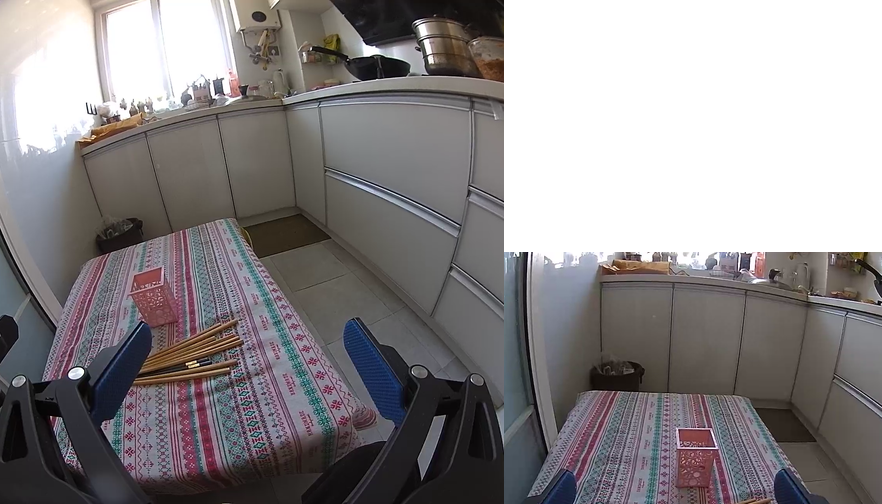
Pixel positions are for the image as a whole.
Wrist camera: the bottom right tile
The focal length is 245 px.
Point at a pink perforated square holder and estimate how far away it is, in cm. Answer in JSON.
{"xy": [695, 462], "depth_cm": 46.7}
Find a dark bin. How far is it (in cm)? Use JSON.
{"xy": [618, 377], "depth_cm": 116.8}
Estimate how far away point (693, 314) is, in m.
1.303
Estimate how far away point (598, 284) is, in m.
1.182
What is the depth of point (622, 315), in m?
1.297
